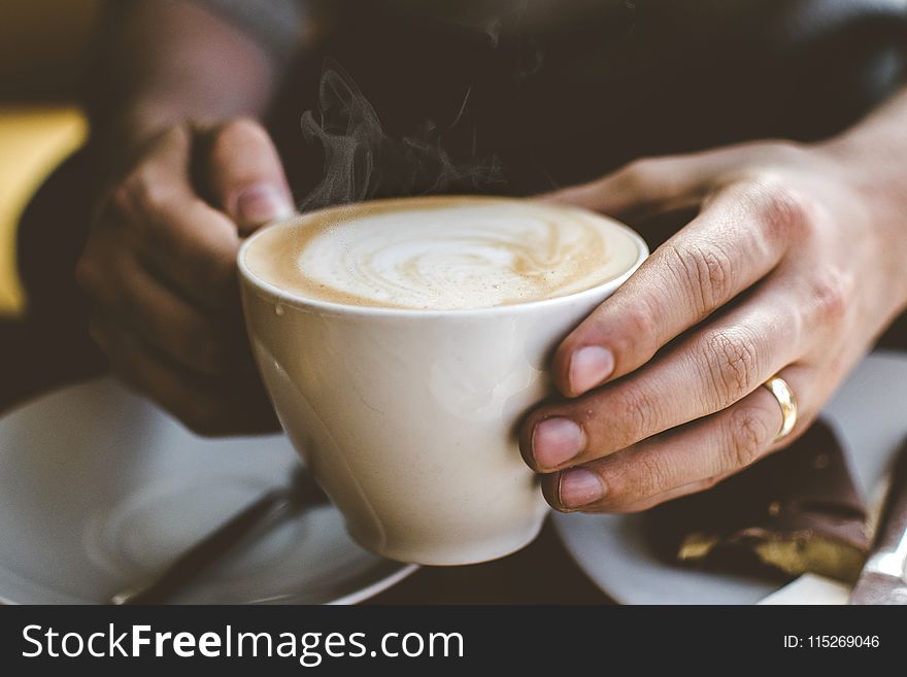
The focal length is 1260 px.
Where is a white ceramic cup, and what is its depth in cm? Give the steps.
Position in the image: (414, 410)
Edge pixels: (247, 324), (544, 503)
Apparent span = sqrt((544 - 247)^2 + (503 - 324)^2) = 347 px
Real span ≈ 8.9 cm
Depth = focal length * real span / apparent span = 1260 * 8.9 / 347 = 32.3 cm
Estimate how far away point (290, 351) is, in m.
0.33
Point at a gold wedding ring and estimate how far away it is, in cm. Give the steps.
Position in the image: (784, 405)
Edge pixels: (778, 376), (788, 434)
Apparent span = sqrt((788 - 778)^2 + (434 - 376)^2) = 59 px
Real span ≈ 1.7 cm
Depth = focal length * real span / apparent span = 1260 * 1.7 / 59 = 36.3 cm
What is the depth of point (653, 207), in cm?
38.4
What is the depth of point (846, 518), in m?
0.35
